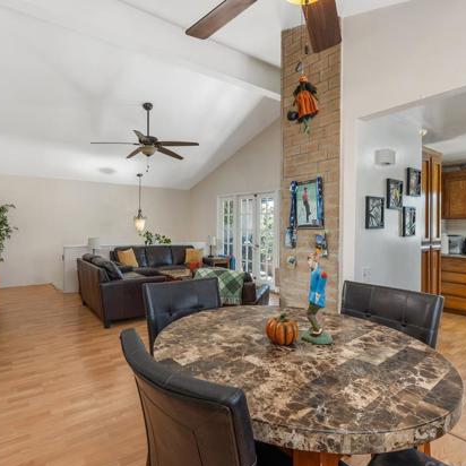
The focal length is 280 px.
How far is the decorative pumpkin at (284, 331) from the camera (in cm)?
130.0
